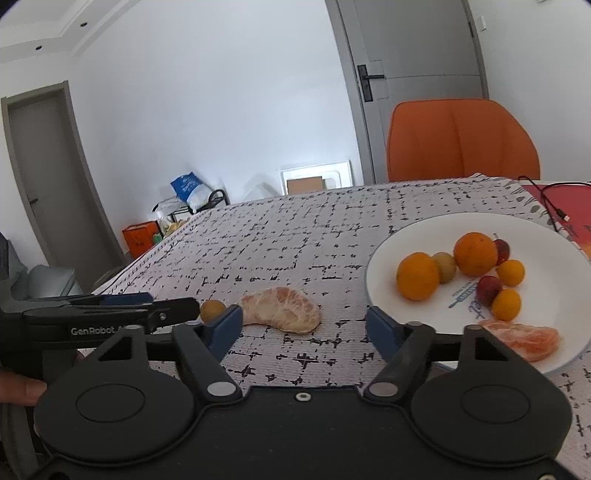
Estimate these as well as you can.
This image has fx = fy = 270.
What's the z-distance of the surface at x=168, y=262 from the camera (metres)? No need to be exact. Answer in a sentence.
In this image, the depth of the surface at x=168, y=262 is roughly 0.41 metres.
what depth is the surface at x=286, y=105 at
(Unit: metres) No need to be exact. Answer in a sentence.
The range from the camera to the surface at x=286, y=105 is 1.59 metres.
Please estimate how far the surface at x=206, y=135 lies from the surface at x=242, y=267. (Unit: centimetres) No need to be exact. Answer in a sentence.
A straight line from the surface at x=206, y=135 to the surface at x=242, y=267 would be 180 centimetres long.
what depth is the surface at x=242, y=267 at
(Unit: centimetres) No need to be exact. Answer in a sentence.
The range from the camera to the surface at x=242, y=267 is 33 centimetres.
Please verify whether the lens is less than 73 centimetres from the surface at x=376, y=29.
no
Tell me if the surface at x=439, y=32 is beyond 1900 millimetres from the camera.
no
